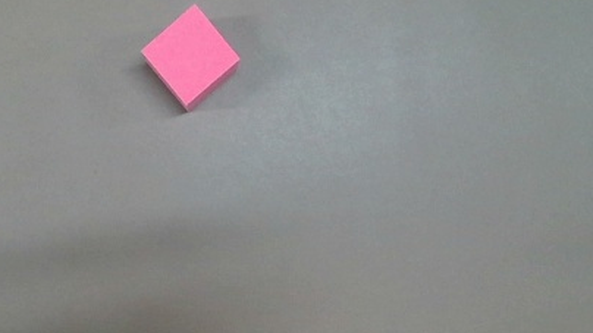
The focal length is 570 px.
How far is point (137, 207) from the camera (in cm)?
54.6
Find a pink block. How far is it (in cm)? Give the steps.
Pixel: (193, 59)
Edge pixels: (167, 27), (214, 85)
Apparent size = √((214 - 167)² + (85 - 27)²) = 75 px
True size ≈ 6.1 cm
Distance from the camera = focal length · true size / apparent size = 570 · 6.1 / 75 = 46.4 cm
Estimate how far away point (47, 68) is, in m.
0.530
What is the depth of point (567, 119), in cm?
53.8
